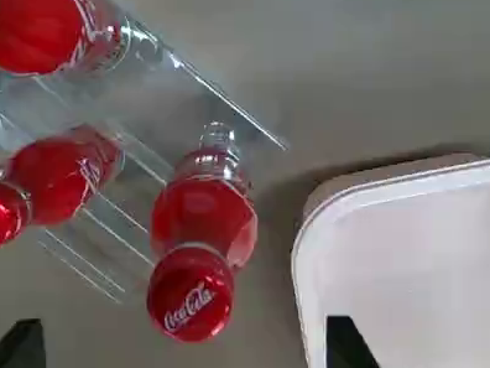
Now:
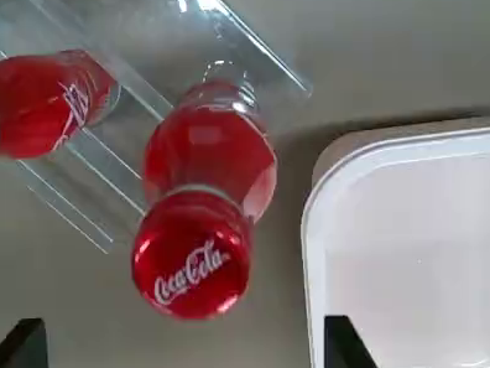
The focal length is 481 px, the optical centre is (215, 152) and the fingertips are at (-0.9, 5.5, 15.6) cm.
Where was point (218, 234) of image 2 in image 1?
[207, 278]
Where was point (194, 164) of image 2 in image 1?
[189, 226]
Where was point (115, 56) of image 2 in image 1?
[119, 129]
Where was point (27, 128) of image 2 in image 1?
[53, 200]
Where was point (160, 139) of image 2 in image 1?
[163, 204]
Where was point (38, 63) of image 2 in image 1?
[58, 144]
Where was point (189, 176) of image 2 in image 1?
[185, 236]
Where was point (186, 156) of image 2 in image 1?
[182, 220]
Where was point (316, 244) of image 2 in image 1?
[306, 280]
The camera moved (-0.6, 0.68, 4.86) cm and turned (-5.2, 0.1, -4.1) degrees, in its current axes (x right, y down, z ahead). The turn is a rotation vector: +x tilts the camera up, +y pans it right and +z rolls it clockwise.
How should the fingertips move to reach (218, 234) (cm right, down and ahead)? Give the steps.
Same point in image 1: (207, 278)
Lens distortion: small
Without the rotation = (207, 278) rotated by (5.2, -0.1, 4.1) degrees = (199, 231)
Shift in x = 199 - 218 = -19 px
Pixels from centre = 199 - 215 = -16 px
Depth = (focal length × move right - pixels from centre × move ahead) / shift = (481 × (-0.6) - (-16) × 4.86) / (-19) = (-288.6 - (-77.76)) / (-19) = -210.84 / (-19) = 11.1 cm
Right of the camera = (x - centre x) × depth / focal length = (218 - 215) × 11.1 / 481 = 0.1 cm
Down from the camera = (y - centre y) × depth / focal length = (234 - 152) × 11.1 / 481 = 1.9 cm
From the fingertips = (right, down, depth) - fingertips = (0.1, 1.9, 11.1) - (-0.9, 5.5, 15.6) = (1.0, -3.6, -4.5) cm
Between the fingers? no
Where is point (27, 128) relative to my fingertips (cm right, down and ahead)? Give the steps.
Same point in image 1: (53, 200)
Lens distortion: small
Without the rotation = (53, 200) rotated by (5.2, -0.1, 4.1) degrees = (51, 145)
Shift in x = 51 - 27 = 24 px
Pixels from centre = 51 - 215 = -164 px
Depth = (focal length × move right - pixels from centre × move ahead) / shift = (481 × (-0.6) - (-164) × 4.86) / 24 = (-288.6 - (-797.04)) / 24 = 508.44 / 24 = 21.2 cm
Right of the camera = (x - centre x) × depth / focal length = (27 - 215) × 21.2 / 481 = -8.3 cm
Down from the camera = (y - centre y) × depth / focal length = (128 - 152) × 21.2 / 481 = -1.1 cm
From the fingertips = (right, down, depth) - fingertips = (-8.3, -1.1, 21.2) - (-0.9, 5.5, 15.6) = (-7.4, -6.6, 5.6) cm
Between the fingers? no
